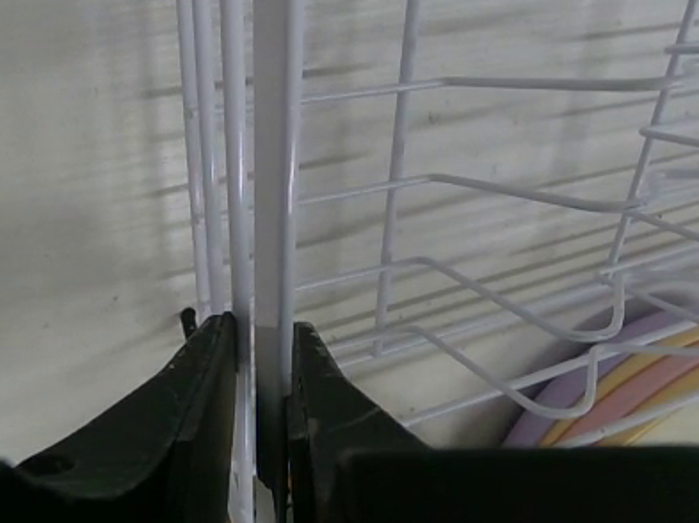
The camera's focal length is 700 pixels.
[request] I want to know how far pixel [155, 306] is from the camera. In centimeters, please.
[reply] 22.7
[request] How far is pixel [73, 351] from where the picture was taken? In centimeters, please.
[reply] 22.1
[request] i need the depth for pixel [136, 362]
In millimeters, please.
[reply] 236
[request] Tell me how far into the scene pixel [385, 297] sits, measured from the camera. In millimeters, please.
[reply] 274
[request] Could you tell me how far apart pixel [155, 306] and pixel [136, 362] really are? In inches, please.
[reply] 0.9
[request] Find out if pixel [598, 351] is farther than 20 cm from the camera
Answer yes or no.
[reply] yes
